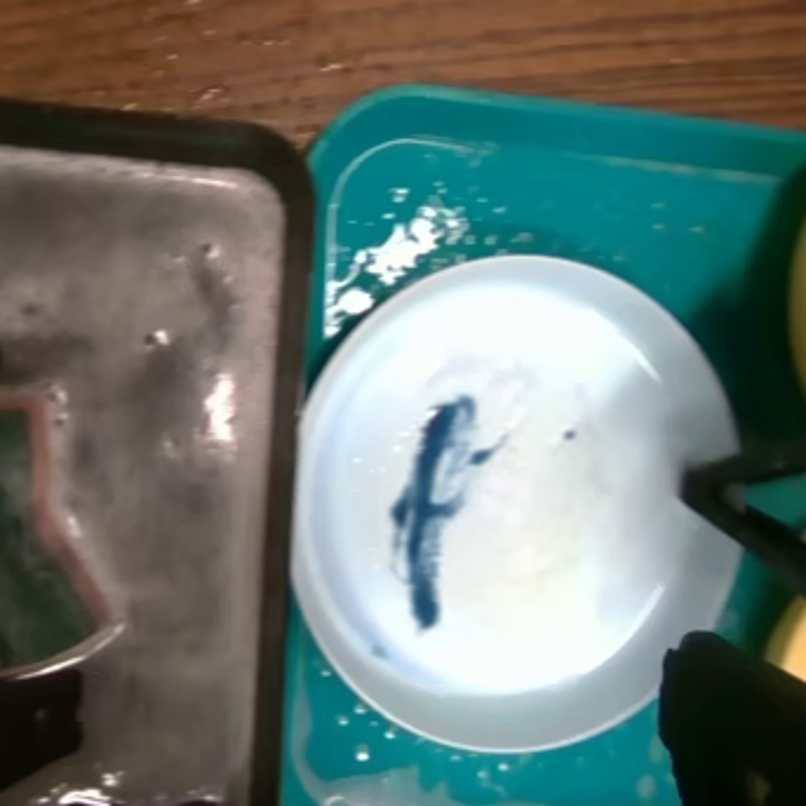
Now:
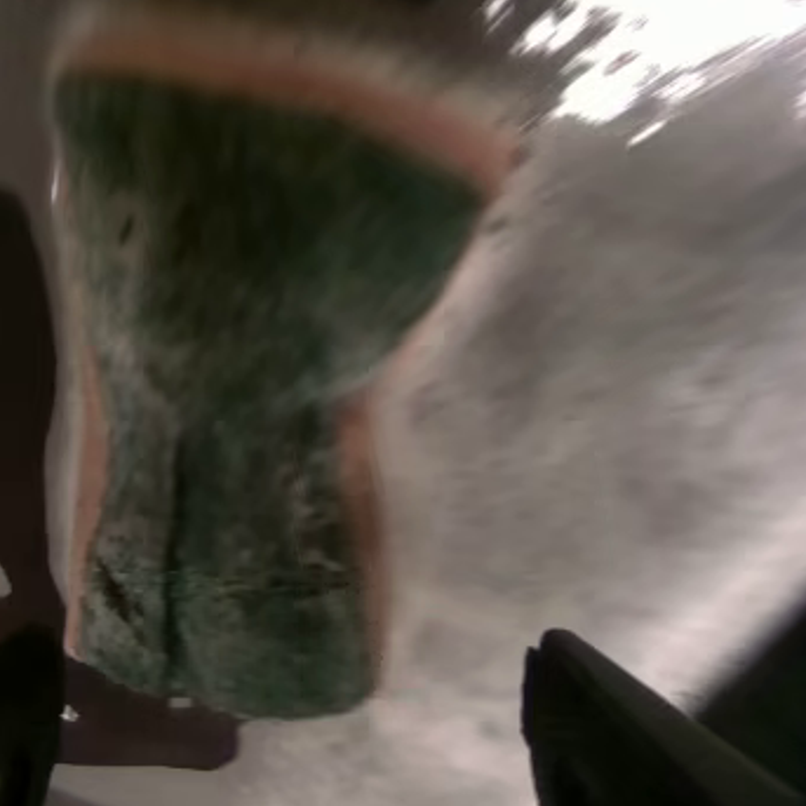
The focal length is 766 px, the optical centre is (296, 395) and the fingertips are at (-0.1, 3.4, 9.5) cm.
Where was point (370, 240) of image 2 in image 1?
out of view
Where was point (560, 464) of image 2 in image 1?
[138, 502]
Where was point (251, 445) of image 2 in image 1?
out of view
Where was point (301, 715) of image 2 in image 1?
[67, 650]
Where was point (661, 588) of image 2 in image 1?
[213, 536]
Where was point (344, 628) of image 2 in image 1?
[67, 600]
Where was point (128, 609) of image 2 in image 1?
out of view
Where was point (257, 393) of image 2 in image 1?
out of view
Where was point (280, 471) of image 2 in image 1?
[10, 544]
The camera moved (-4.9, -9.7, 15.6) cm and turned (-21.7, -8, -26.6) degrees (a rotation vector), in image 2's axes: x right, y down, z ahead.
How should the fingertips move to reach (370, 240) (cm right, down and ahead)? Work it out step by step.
Match in image 1: out of view, so can't triangulate
Depth by eye ≈ 8.8 cm
Right of the camera = (x - centre x) * depth / focal length = (370 - 296) * 8.8 / 766 = 0.9 cm
Down from the camera = (y - centre y) * depth / focal length = (240 - 395) * 8.8 / 766 = -1.8 cm
From the fingertips = (right, down, depth) - fingertips = (0.9, -1.8, 8.8) - (-0.1, 3.4, 9.5) = (1.0, -5.2, -0.7) cm
If I closed now, would that point be between the fingertips? no
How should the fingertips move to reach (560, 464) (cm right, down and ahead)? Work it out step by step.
Match in image 1: (138, 502)
Lens distortion: small
Corrected for the turn = (138, 502) rotated by (21.7, 8, 26.6) degrees = (277, 159)
Disparity in y = 159 - 464 = -305 px
Pixels from centre = 159 - 395 = -236 px
Depth = (focal length * move down - pixels from centre * move ahead) / disparity = (766 * (-9.7) - (-236) * 15.6) / (-305) = (-7430.2 - (-3681.6)) / (-305) = -3748.6 / (-305) = 12.3 cm
Right of the camera = (x - centre x) * depth / focal length = (560 - 296) * 12.3 / 766 = 4.2 cm
Down from the camera = (y - centre y) * depth / focal length = (464 - 395) * 12.3 / 766 = 1.1 cm
From the fingertips = (right, down, depth) - fingertips = (4.2, 1.1, 12.3) - (-0.1, 3.4, 9.5) = (4.3, -2.3, 2.8) cm
If I closed now, would that point be between the fingertips? no
